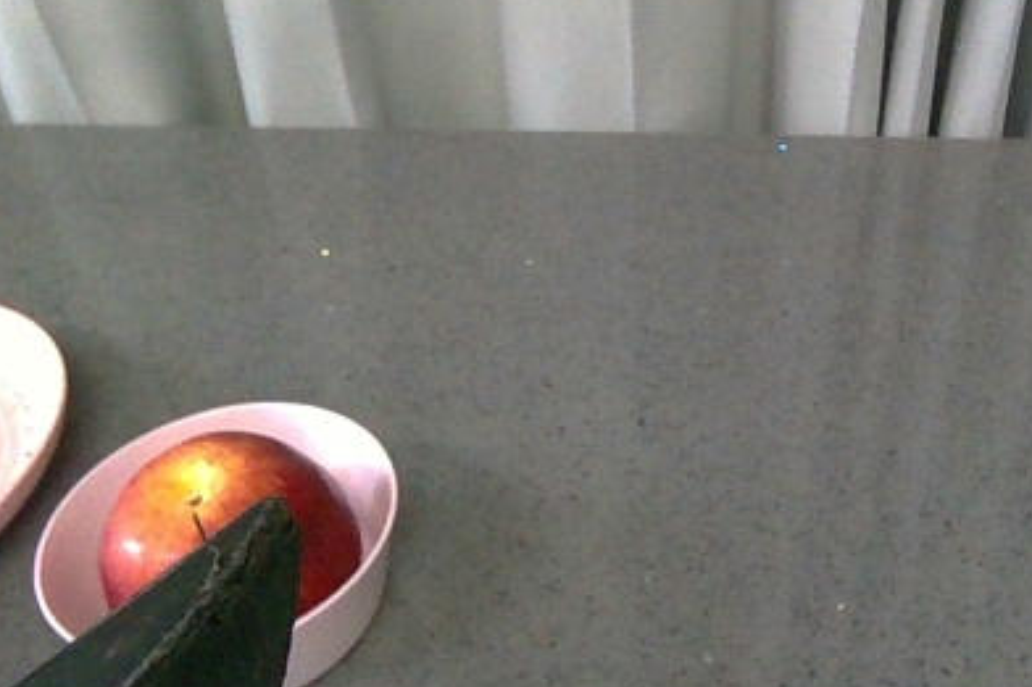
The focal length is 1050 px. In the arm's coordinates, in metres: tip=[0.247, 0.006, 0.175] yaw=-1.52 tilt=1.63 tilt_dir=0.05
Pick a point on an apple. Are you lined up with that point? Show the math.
Apple: at (198, 506)
Where the gripper would land if it went straight down: below the picture
Gap right in the picture ≈ -0.148 m
Gap up in the picture ≈ 0.177 m
Picture right, in the arm's axes = (cos(yaw), sin(yaw)) = (cos(-1.52), sin(-1.52)) = (0.051, -0.999)
Picture up, in the arm's axes = (-sin(yaw), cos(yaw)) = (0.999, 0.051)
Move = gap right · picture right + gap up · picture up = -0.148 · (0.051, -0.999) + 0.177 · (0.999, 0.051) = (0.169, 0.157) m
Goal = tip + move = (0.247, 0.006) + (0.169, 0.157) = (0.416, 0.163) m
Length of the move = √(0.169² + 0.157²) = 0.231 m
Lined up (within 0.02 m)? 0.231 ≥ 0.02, so no
